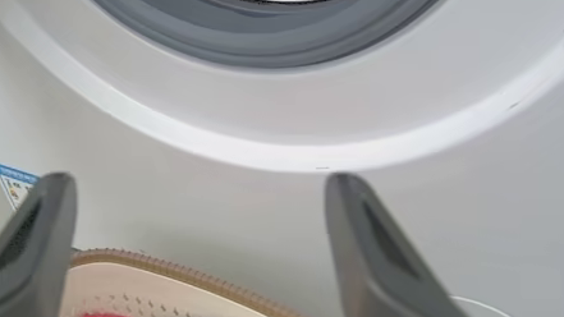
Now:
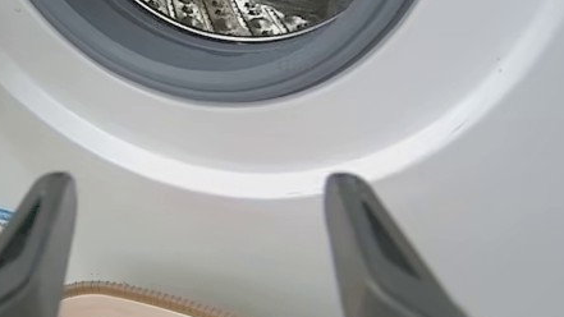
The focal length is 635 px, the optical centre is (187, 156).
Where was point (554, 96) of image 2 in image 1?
out of view
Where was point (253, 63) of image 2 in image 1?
[287, 26]
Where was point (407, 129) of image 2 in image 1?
[454, 105]
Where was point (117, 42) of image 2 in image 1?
out of view
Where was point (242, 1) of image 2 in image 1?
out of view
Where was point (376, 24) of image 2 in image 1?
out of view
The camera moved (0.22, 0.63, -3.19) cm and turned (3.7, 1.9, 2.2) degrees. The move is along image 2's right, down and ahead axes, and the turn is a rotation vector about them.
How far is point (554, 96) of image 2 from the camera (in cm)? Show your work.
In image 1: out of view, so can't triangulate
Estimated depth ≈ 36.1 cm
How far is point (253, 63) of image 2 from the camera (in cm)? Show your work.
In image 1: (287, 26)
Lens distortion: small
Without the rotation = (287, 26) rotated by (-3.7, -1.9, -2.2) degrees = (260, 65)
Shift in x = 260 - 253 = 7 px, too small to triangulate
Estimated depth ≈ 46.3 cm
